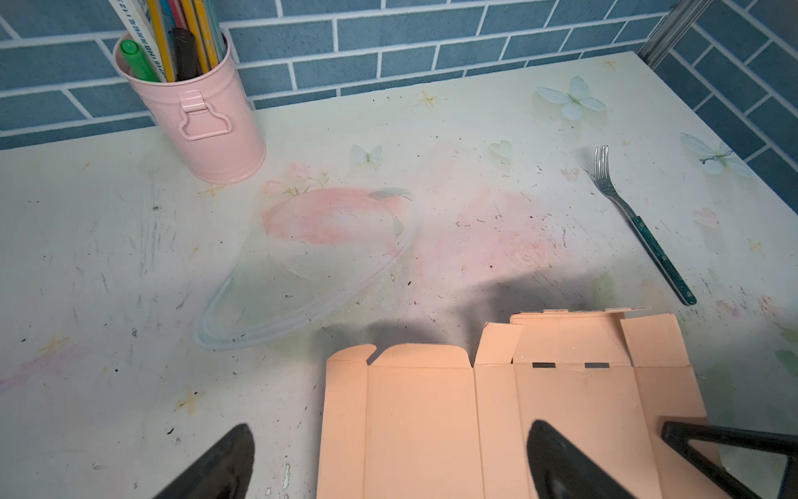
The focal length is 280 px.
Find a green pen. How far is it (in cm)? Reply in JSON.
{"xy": [131, 50], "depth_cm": 21.9}
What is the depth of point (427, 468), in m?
0.23
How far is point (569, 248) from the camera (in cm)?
35.7
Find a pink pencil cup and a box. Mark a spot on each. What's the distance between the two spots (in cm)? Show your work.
Pink pencil cup: at (200, 109), depth ≈ 26.5 cm
Box: at (428, 421), depth ≈ 24.1 cm
Gap across the image ≈ 33.9 cm
Depth gap = 26.5 - 24.1 = 2.4 cm
Distance = √(gap across the image² + depth gap²) = √(33.9² + 2.4²) = 34.0 cm
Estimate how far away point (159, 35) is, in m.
0.21
